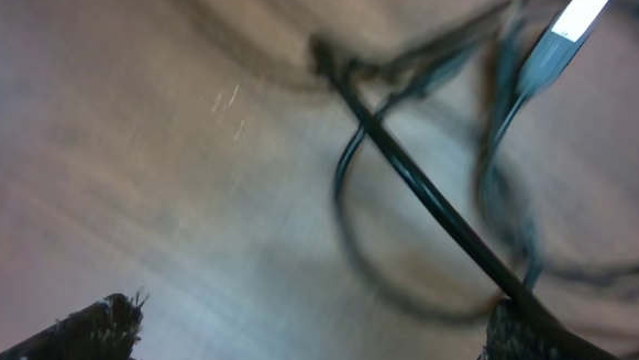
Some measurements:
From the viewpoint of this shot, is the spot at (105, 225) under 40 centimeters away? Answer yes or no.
yes
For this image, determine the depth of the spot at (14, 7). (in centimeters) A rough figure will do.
~21 centimeters
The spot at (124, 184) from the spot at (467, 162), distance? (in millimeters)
~189 millimeters
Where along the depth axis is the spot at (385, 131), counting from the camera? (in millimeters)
~185 millimeters
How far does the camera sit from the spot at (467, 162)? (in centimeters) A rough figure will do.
~18 centimeters
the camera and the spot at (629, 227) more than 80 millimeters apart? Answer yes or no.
yes
